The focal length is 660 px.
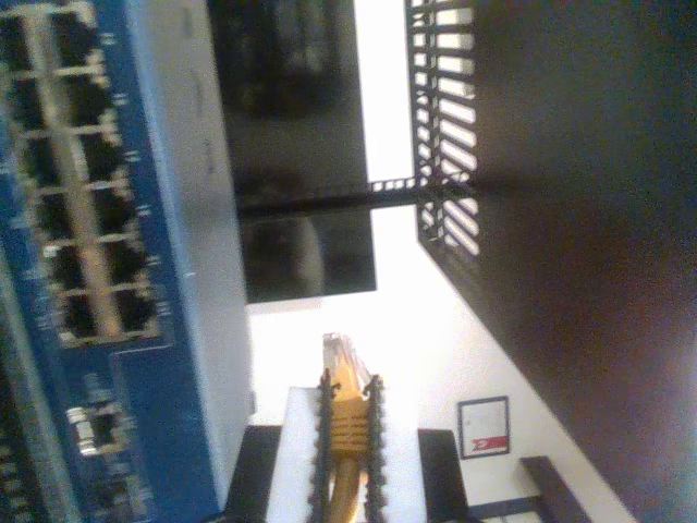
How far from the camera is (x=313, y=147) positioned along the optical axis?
109.4cm

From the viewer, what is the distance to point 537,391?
1.164ft

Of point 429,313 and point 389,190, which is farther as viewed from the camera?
point 429,313

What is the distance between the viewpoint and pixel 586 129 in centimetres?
25.8

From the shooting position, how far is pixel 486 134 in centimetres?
38.7

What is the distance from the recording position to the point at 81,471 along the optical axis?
0.192m

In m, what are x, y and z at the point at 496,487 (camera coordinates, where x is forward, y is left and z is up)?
(4.665, -0.975, -1.600)

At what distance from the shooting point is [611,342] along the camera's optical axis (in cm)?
26.2

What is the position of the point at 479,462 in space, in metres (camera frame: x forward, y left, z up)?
(4.548, -0.840, -1.391)

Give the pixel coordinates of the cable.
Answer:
(346,414)

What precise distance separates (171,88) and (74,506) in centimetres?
12.4

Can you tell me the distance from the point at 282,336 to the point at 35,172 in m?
3.305

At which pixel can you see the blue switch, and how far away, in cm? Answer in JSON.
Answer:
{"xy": [147, 274], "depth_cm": 17.8}

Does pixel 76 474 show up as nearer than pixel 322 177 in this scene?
Yes

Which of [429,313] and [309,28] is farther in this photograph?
[429,313]

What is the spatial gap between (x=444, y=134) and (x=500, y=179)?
0.129 m

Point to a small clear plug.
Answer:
[339, 353]

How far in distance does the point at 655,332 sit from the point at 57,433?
19.2cm

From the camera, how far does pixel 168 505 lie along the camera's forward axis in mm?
200

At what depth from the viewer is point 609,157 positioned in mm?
243
